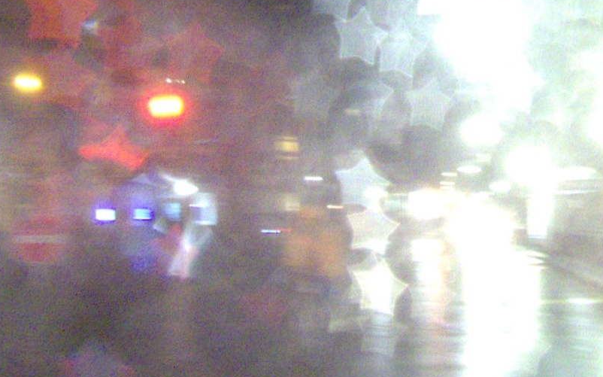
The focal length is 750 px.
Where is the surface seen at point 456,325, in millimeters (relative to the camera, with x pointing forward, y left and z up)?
(10288, -2177, -1864)

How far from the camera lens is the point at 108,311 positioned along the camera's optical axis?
35.9ft

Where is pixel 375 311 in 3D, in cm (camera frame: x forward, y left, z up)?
(1257, -128, -201)

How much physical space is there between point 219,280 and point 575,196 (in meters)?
20.5

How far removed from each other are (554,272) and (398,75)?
61.3 feet

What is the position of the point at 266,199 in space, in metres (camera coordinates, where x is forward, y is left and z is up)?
(55.22, 2.26, -0.81)

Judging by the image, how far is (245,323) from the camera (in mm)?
11043

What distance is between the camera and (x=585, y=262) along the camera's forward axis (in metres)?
18.0

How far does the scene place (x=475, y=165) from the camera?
60.1m

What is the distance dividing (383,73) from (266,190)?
21.3m

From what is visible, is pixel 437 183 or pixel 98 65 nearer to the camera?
pixel 98 65

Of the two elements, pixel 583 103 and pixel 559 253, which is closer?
pixel 559 253

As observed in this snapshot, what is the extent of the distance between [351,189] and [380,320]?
153ft

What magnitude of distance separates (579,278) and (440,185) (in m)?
57.1

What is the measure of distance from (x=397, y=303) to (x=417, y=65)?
86.3 ft

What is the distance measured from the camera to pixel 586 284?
49.7 ft

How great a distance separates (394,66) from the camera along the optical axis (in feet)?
121

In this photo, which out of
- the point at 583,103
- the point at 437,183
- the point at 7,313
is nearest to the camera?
the point at 7,313

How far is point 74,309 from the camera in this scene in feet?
33.2

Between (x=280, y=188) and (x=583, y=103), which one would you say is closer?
(x=583, y=103)

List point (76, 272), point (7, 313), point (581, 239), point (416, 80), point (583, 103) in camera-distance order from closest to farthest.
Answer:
point (7, 313) → point (76, 272) → point (581, 239) → point (583, 103) → point (416, 80)

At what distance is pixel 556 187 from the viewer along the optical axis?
2292 centimetres

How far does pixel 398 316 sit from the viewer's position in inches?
464
